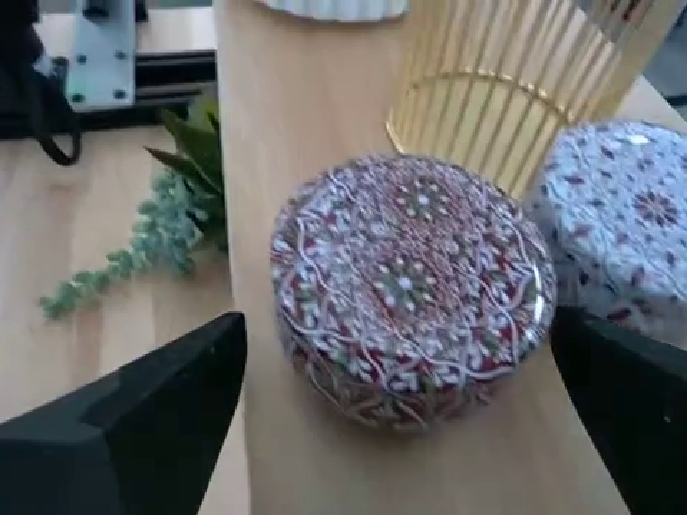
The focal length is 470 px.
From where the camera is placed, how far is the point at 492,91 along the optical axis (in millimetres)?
187

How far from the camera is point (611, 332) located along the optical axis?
8.9 cm

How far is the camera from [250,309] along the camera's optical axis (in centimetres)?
12.8

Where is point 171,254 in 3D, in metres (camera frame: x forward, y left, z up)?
(0.309, 0.112, 0.002)

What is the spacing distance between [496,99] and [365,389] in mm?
145

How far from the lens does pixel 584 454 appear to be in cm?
10.8

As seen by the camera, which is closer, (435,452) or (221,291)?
(435,452)

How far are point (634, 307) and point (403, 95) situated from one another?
11.7cm

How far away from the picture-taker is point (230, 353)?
96mm

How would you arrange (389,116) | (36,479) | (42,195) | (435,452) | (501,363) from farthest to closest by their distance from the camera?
(42,195), (389,116), (435,452), (501,363), (36,479)

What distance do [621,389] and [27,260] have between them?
33.8cm

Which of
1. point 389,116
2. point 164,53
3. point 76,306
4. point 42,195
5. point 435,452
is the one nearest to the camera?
point 435,452

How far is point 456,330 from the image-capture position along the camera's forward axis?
0.087 m

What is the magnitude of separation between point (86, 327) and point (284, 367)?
0.699ft

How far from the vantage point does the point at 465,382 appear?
83 mm

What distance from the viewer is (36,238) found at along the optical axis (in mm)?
315

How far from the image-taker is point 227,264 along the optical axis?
0.312 metres

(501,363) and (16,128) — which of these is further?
(16,128)

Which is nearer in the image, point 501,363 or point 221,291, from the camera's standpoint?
point 501,363

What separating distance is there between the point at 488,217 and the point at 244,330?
0.196 feet

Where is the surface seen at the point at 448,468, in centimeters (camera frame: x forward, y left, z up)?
(10.6, -2.4, -4.8)

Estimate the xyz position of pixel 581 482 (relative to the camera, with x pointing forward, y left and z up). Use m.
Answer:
(0.105, -0.055, -0.052)

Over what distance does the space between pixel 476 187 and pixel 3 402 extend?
27.3 centimetres
